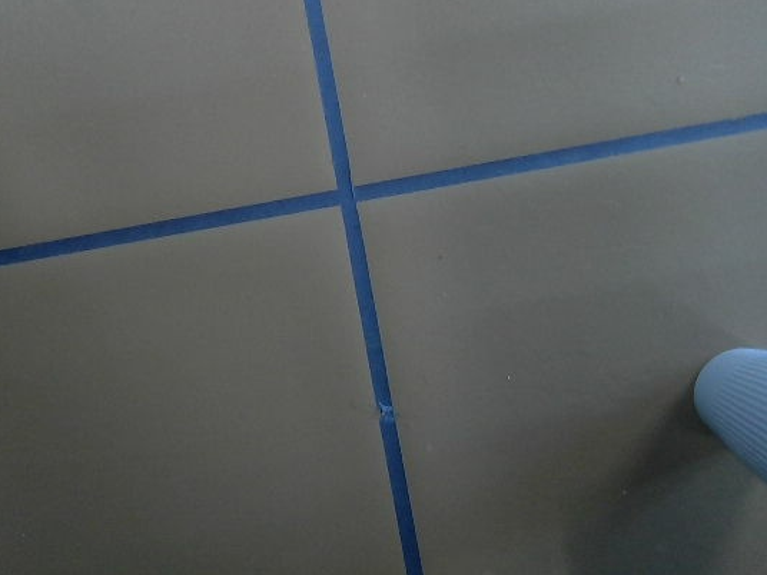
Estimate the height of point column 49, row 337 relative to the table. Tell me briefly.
Its height is 0.0 centimeters.
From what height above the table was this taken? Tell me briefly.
It's 39.2 centimeters up.
